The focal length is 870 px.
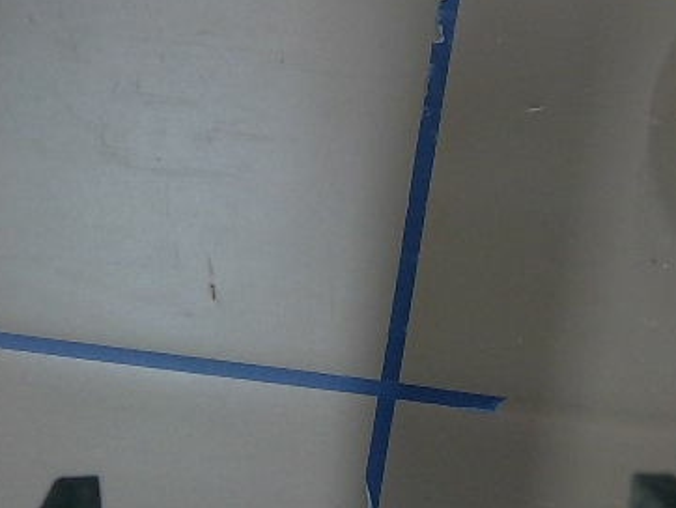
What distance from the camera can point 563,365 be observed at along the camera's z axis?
48.2 centimetres

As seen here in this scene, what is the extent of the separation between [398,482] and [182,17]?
28.4 cm

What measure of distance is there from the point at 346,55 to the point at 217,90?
68 millimetres

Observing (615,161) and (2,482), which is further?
(2,482)

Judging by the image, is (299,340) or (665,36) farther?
(299,340)

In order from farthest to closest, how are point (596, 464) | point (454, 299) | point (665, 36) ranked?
point (596, 464) → point (454, 299) → point (665, 36)

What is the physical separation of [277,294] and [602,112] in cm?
19.2

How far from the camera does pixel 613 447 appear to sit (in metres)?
0.498

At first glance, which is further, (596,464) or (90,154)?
(596,464)

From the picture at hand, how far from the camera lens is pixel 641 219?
1.496 ft

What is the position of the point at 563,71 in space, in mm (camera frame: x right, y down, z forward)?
(112, -91, 431)

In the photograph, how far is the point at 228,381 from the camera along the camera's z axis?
0.486m

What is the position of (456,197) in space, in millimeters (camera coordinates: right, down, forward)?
(61, -30, 452)

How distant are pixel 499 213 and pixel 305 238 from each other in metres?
0.102

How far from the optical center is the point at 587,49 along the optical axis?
42.8 cm

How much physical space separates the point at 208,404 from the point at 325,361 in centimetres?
7.1

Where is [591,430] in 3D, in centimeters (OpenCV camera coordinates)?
(13.9, 9.7, 49.5)

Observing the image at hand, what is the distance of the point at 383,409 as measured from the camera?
0.491 m

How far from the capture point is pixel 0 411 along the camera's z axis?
0.493m

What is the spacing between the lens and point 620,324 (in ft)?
1.556

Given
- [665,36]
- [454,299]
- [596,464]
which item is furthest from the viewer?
[596,464]

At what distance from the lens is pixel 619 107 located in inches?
17.21

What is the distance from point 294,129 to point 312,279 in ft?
0.269
